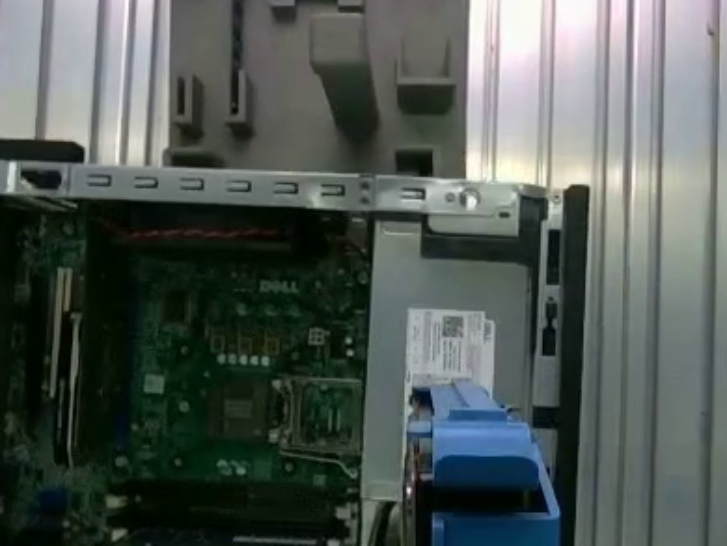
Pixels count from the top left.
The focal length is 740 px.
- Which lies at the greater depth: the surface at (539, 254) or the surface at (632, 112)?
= surface at (632, 112)
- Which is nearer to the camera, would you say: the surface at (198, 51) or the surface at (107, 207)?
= surface at (107, 207)
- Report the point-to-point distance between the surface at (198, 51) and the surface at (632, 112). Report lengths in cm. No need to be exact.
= 31
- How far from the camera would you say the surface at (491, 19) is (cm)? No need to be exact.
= 53
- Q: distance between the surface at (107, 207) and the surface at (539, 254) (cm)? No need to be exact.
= 21
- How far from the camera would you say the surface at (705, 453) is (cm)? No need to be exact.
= 50
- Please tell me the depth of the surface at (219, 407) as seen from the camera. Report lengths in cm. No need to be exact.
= 50
